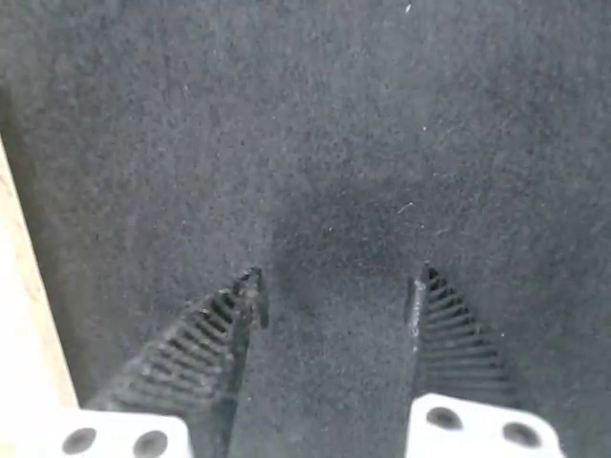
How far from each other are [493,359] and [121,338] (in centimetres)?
10.4

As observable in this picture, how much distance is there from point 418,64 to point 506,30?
24 mm

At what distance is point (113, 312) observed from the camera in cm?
13.1

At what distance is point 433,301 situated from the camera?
0.353 feet

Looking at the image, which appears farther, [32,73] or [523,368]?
[523,368]

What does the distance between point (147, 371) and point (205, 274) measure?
44mm

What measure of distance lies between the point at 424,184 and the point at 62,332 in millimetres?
117

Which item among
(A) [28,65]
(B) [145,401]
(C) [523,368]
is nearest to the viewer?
(B) [145,401]

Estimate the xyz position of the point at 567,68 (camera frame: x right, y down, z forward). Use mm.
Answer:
(72, -42, 118)

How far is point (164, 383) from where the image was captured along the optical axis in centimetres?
8.5

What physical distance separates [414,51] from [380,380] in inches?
3.89

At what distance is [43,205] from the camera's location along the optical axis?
0.123 meters

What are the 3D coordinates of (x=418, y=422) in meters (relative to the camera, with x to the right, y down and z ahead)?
(0.020, 0.034, 0.074)

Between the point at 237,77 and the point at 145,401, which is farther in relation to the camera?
the point at 237,77

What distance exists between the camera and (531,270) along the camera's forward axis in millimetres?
131

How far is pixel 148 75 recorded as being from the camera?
0.116 m

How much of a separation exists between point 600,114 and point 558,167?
0.70 inches

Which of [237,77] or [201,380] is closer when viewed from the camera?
[201,380]

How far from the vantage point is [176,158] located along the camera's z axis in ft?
0.396

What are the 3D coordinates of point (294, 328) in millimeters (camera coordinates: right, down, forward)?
(-2, 33, 133)

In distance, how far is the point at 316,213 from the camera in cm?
12.5

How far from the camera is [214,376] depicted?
0.287 ft

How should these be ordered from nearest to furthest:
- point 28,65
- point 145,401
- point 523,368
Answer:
point 145,401, point 28,65, point 523,368
